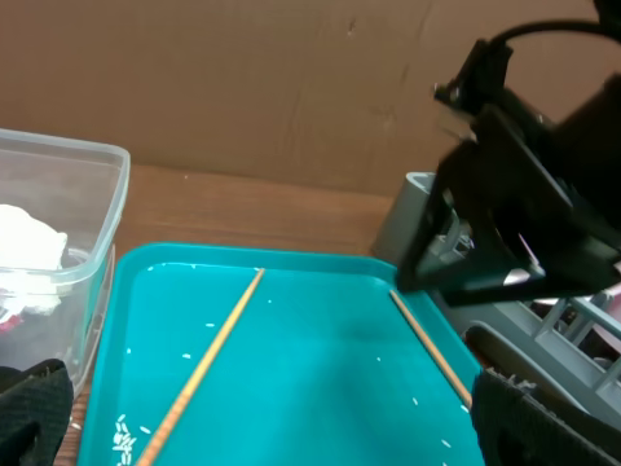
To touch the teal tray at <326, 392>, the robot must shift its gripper 1.5 in to the right, 6.6 in down and 6.1 in forward.
